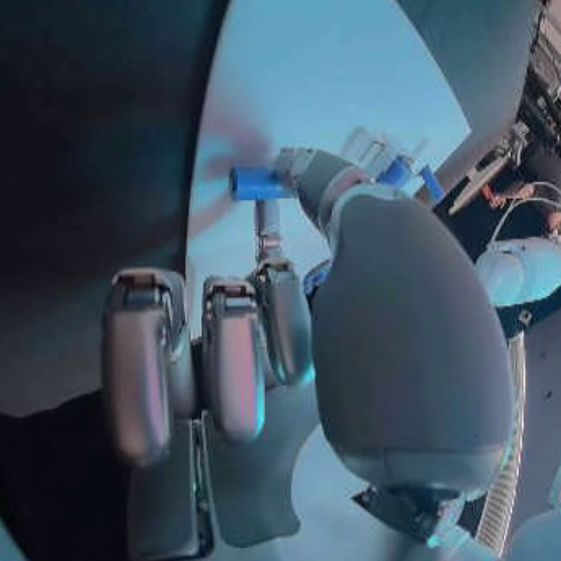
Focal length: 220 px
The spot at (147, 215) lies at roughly 4.5 inches from the camera.
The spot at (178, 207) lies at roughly 4.9 inches from the camera.
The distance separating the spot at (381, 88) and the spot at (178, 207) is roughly 5.7 inches.
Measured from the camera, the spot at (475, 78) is 5.1 inches away.
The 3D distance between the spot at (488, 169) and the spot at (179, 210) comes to 75.0 inches.
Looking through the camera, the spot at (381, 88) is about 4.3 inches away.
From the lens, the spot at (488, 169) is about 40.7 inches away.
